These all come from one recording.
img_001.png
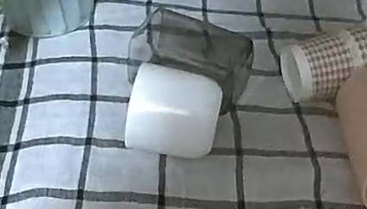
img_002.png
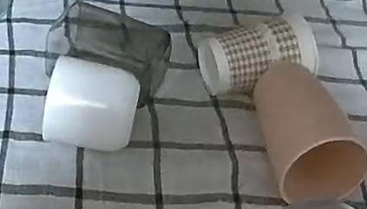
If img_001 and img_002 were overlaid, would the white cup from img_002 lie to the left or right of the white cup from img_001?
Left.
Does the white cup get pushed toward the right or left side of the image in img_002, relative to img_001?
Left.
